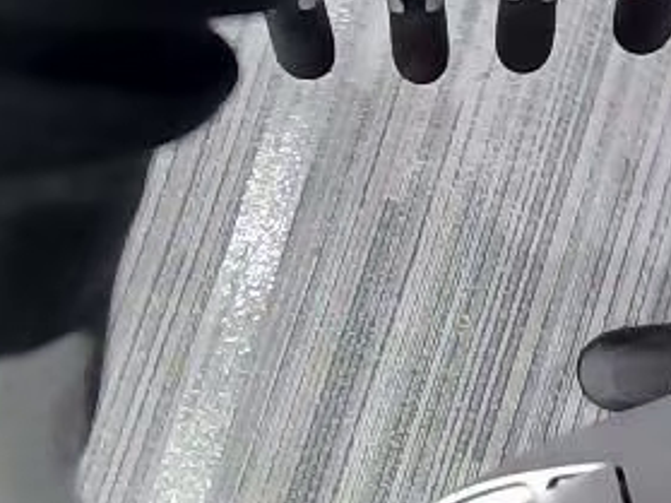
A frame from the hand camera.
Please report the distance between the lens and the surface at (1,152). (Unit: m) 0.059 m
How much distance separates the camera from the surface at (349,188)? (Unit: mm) 632 mm
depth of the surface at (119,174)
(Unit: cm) 6.7 cm
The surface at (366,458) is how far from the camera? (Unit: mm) 618 mm
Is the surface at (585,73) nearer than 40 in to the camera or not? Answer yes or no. yes
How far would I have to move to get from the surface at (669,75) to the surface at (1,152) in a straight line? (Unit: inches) 22.5 in
